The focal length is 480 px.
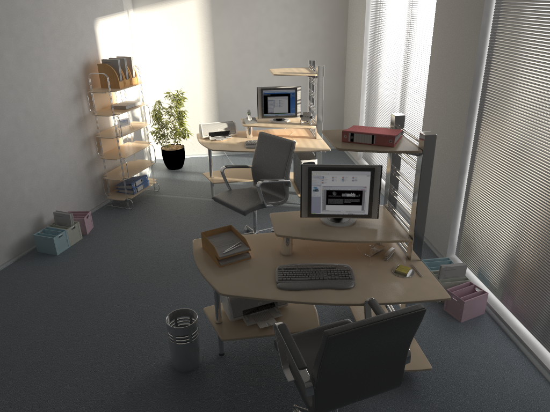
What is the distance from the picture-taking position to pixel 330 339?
6.39 feet

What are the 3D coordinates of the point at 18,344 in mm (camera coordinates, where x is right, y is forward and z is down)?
(-1884, 3499, 1016)

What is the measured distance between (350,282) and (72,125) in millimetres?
3745

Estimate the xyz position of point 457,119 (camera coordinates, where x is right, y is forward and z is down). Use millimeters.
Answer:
(1541, 4025, -728)

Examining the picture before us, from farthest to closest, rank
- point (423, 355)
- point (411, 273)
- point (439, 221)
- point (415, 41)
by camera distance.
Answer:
point (415, 41) > point (439, 221) > point (423, 355) > point (411, 273)

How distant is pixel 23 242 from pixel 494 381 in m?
4.29

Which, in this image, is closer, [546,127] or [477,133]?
[546,127]

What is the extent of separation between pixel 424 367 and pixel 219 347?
1.36 metres

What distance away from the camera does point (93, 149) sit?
5.50m

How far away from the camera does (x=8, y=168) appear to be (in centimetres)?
442

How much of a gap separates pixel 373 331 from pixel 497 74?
2.46m

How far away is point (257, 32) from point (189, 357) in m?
5.03

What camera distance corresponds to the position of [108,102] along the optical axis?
18.2 feet

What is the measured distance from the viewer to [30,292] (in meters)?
4.10

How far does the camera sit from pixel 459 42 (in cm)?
390

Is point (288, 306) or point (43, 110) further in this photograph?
point (43, 110)

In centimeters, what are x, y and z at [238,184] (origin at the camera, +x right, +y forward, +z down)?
(-48, 630, -29)

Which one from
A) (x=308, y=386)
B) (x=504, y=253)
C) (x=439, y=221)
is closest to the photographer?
(x=308, y=386)

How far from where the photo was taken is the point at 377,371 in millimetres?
2278

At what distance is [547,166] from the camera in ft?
10.1

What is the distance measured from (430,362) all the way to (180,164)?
4.63 m

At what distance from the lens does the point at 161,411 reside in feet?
9.56

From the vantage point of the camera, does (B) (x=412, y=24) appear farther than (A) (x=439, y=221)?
Yes
